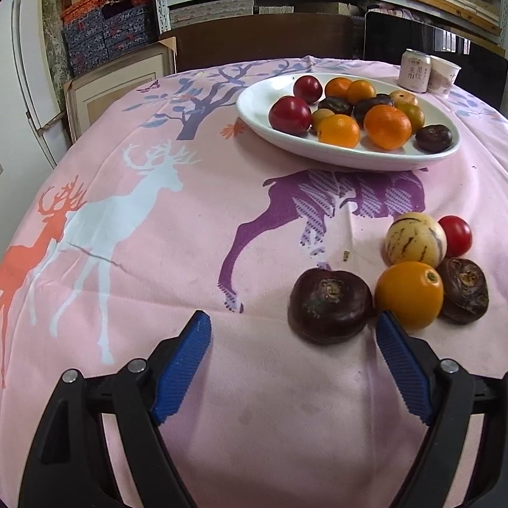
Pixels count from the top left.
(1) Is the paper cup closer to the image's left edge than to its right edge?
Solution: no
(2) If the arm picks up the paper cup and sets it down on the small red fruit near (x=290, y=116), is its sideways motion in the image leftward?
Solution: yes
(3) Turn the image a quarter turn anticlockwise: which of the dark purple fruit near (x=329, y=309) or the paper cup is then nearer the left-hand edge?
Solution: the paper cup
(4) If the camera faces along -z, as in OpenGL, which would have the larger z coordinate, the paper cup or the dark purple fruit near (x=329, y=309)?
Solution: the dark purple fruit
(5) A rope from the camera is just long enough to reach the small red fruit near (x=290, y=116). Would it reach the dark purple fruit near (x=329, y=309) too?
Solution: yes
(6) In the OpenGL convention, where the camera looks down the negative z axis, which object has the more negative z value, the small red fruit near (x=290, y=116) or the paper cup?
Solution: the paper cup
